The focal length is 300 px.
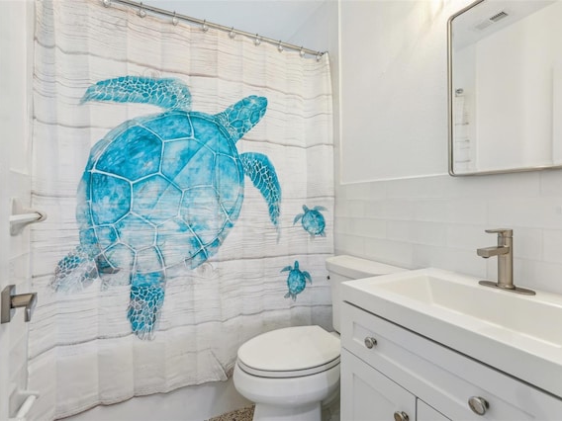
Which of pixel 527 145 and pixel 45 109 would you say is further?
pixel 45 109

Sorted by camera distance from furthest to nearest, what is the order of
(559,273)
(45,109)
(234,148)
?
(234,148), (45,109), (559,273)

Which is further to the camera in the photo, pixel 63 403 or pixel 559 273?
pixel 63 403

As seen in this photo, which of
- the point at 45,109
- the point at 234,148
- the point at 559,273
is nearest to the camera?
the point at 559,273

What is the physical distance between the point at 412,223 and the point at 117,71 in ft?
4.91

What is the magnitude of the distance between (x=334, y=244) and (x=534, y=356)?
1.31 metres

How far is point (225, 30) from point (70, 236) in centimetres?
126

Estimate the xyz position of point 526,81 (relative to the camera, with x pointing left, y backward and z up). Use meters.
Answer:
(-0.78, -0.99, 0.41)

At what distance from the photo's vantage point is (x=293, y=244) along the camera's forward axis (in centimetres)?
180

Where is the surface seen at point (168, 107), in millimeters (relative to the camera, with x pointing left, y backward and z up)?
(546, -1463, 501)

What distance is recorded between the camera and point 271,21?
80.9 inches

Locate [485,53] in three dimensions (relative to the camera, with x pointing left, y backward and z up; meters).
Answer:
(-0.73, -1.10, 0.56)

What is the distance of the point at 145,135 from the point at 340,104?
110cm

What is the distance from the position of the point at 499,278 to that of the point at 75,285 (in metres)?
1.60

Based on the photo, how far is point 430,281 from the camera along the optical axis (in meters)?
1.14

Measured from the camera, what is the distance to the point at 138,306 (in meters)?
1.40

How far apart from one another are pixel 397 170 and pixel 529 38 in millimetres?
640

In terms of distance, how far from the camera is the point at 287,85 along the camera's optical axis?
1785mm

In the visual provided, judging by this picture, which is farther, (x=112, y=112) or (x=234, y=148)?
(x=234, y=148)

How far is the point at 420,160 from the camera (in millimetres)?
1344

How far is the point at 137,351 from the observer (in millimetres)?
1408

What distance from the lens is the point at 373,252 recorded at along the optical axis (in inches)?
61.9

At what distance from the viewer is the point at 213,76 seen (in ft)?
5.11
